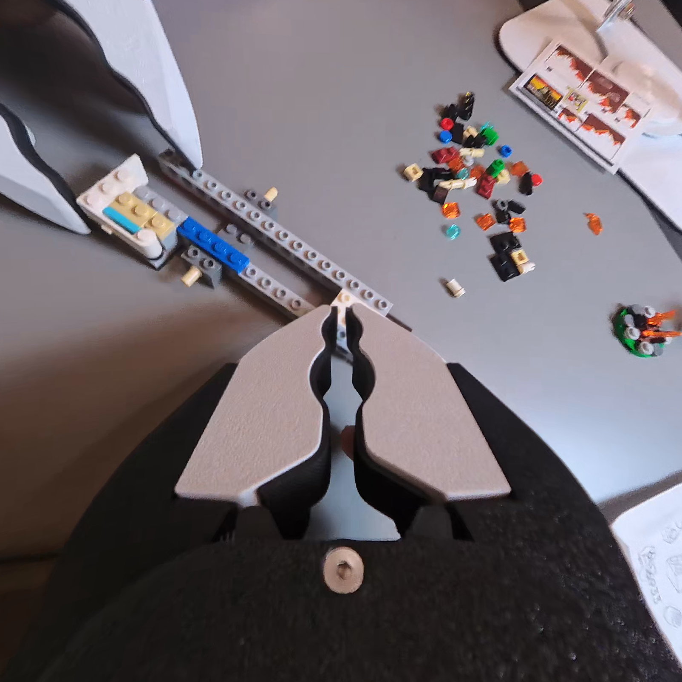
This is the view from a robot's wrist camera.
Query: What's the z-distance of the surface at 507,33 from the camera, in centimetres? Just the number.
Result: 25.7
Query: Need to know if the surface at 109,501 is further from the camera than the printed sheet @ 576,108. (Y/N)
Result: N.
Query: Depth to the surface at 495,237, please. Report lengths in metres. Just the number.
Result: 0.202
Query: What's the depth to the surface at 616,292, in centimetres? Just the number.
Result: 21.5
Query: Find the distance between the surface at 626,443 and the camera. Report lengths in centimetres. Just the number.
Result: 18.6
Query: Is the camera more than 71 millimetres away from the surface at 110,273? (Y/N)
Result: Y.
